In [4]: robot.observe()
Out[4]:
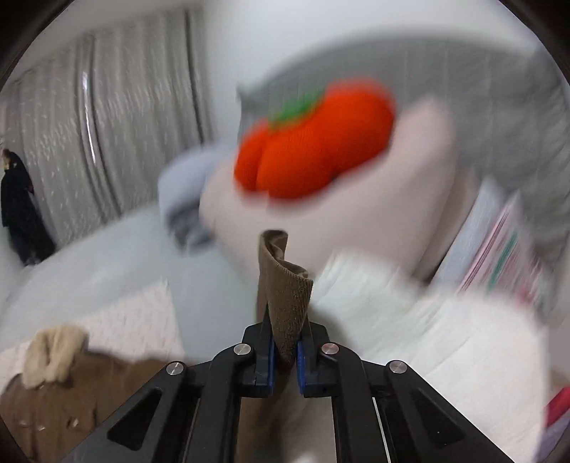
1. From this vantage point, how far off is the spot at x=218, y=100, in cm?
Estimated at 164 centimeters.
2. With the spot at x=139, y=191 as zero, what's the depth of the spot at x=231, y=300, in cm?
-140 centimeters, approximately.
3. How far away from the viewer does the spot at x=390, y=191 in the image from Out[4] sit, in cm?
That's 26 centimeters.
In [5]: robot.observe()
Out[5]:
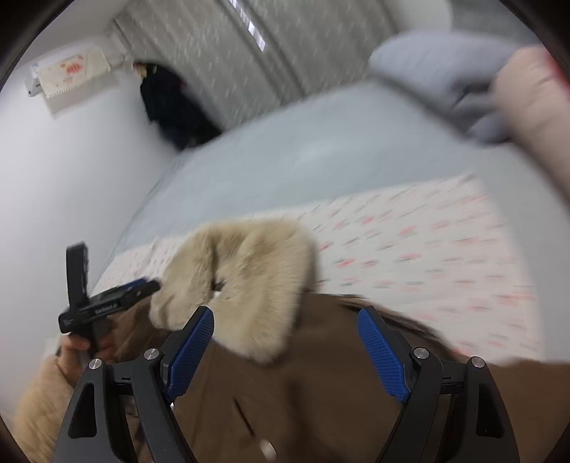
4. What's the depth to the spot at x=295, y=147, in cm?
The camera is 58 centimeters from the spot at x=295, y=147.
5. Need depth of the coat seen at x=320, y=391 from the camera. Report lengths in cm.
16 centimeters.
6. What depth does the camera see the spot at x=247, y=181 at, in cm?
Roughly 56 centimeters from the viewpoint.
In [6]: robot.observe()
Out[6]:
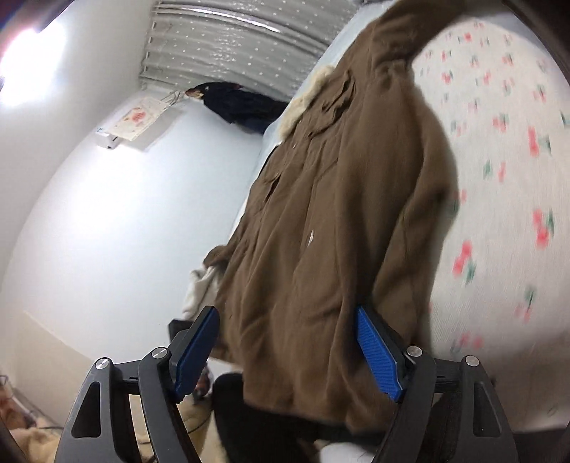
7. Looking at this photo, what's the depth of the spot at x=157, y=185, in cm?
Roughly 176 centimeters from the viewpoint.
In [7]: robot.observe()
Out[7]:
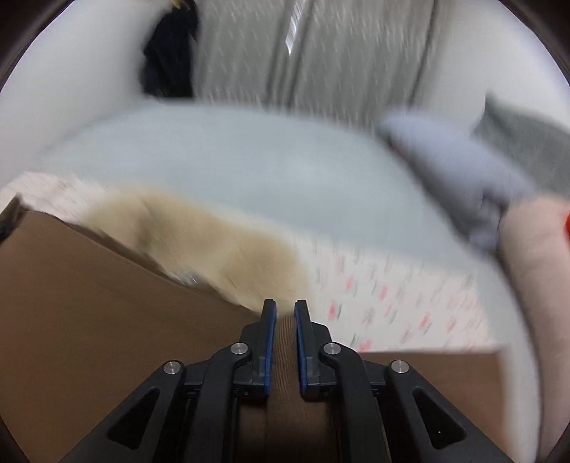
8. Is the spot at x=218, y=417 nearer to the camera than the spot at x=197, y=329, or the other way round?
Closer: the spot at x=218, y=417
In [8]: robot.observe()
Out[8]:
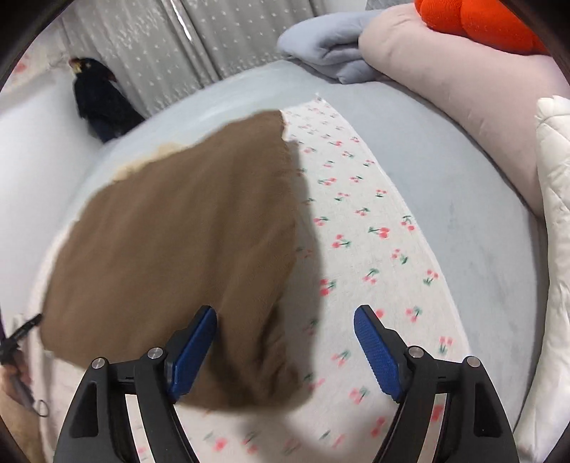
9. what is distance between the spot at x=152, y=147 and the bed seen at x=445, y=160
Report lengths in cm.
roughly 74 centimeters
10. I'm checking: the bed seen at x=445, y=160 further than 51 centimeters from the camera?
no
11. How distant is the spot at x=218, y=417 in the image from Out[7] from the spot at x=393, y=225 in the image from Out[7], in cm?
Roughly 34 centimeters in a straight line.
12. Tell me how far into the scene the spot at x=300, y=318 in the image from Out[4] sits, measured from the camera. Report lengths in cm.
The camera is 9 centimeters from the spot at x=300, y=318 in the image from Out[4].
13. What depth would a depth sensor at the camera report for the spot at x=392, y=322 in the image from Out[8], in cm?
It's roughly 13 centimeters from the lens.
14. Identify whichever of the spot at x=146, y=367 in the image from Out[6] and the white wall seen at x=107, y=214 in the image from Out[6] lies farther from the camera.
The more distant is the white wall seen at x=107, y=214 in the image from Out[6].
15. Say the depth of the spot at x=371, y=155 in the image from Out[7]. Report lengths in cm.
Looks like 63 centimeters.
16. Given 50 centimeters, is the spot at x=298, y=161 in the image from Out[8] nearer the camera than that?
yes
